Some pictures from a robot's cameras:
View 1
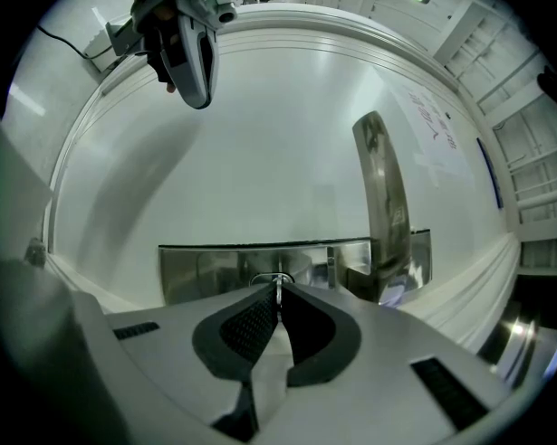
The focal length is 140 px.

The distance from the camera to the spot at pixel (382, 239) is 7.4 cm.
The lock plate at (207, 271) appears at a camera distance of 12.6 cm.
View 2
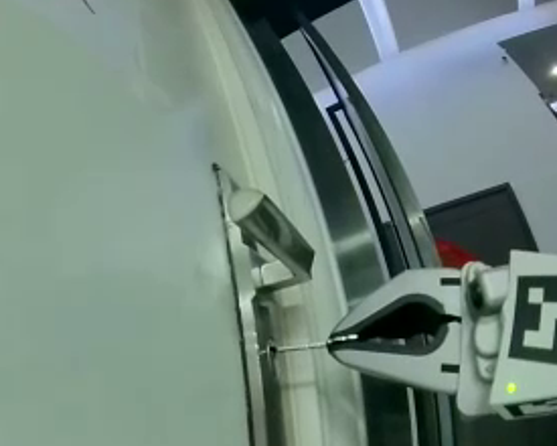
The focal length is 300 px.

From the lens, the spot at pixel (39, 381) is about 8.3 cm away.
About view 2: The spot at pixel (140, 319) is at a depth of 15.2 cm.
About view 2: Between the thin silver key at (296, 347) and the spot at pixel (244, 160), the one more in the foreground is the thin silver key at (296, 347).
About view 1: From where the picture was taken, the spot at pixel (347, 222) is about 13.8 cm away.
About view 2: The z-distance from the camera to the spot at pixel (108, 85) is 22.1 cm.
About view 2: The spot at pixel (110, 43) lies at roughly 25.5 cm from the camera.
